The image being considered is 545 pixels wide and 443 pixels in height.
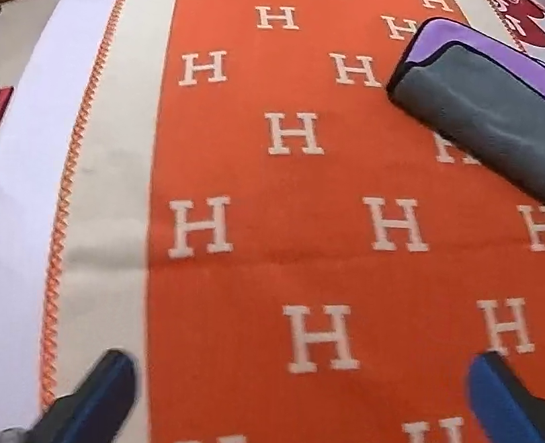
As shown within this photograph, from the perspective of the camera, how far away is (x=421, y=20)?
450mm

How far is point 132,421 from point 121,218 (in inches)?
5.91

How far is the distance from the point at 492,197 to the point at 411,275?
0.12m

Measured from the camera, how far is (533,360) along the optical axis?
263 millimetres

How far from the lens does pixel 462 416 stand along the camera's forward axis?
0.802 feet

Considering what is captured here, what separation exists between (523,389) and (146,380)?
23.2 centimetres

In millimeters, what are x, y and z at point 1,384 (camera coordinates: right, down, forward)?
(-202, 116, 239)

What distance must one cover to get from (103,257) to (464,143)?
0.32 m

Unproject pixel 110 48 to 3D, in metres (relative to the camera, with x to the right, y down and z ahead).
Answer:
(-0.178, -0.189, 0.398)

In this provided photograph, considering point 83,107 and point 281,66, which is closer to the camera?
point 83,107

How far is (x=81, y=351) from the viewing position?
10.10 inches

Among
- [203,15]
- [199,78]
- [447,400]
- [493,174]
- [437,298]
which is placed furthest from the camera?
[203,15]

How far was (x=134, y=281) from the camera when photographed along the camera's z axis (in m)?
0.28

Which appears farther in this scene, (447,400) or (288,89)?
(288,89)

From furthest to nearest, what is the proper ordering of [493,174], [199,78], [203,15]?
1. [203,15]
2. [199,78]
3. [493,174]

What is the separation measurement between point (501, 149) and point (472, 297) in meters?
0.14

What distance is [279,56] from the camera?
396 mm

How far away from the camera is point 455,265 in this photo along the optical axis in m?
0.30

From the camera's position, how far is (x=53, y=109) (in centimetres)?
35.6

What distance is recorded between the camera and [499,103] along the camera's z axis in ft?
1.23

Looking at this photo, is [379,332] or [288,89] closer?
[379,332]

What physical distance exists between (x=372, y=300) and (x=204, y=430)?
0.481 feet

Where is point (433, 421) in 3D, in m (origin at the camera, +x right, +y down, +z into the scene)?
(0.109, 0.136, 0.243)
